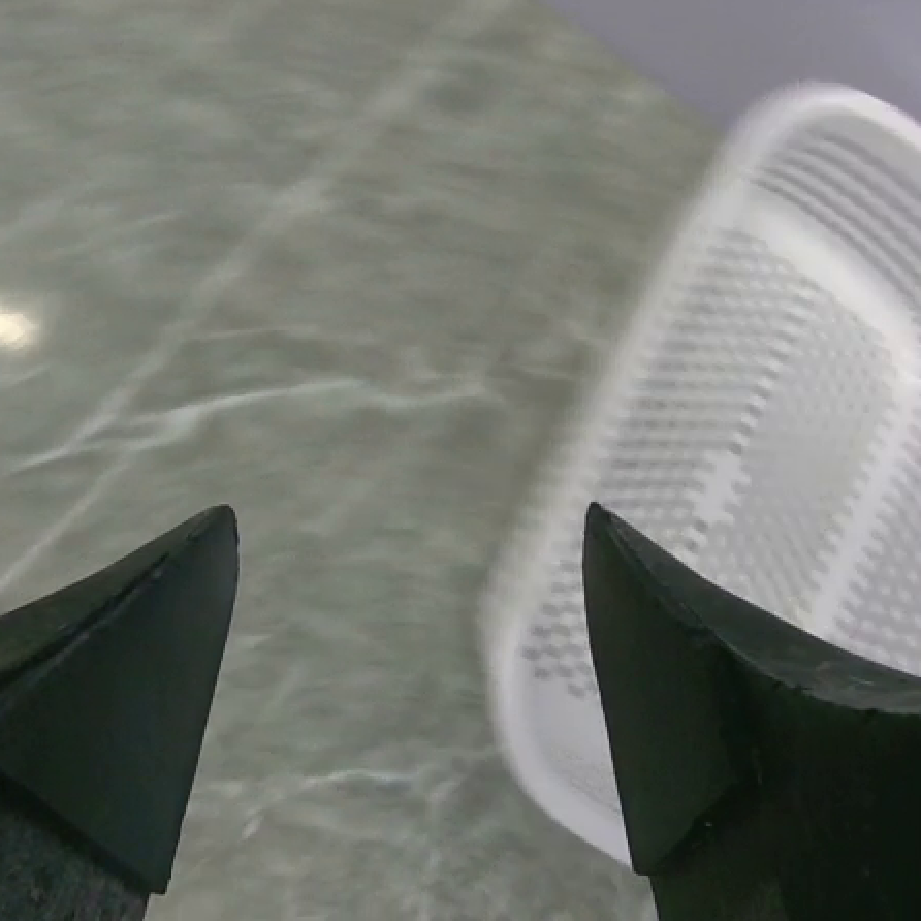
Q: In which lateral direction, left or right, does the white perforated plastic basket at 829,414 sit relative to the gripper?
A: right
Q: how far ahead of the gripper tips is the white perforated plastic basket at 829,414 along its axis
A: about 0.217m
